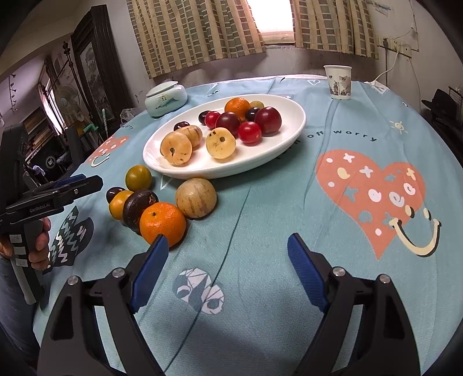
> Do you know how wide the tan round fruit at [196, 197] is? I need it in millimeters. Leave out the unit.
39
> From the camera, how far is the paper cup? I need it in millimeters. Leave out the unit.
294
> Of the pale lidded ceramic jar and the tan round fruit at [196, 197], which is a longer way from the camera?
pale lidded ceramic jar
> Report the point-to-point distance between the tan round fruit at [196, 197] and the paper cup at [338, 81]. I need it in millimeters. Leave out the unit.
398
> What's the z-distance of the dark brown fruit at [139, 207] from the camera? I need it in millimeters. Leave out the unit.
159
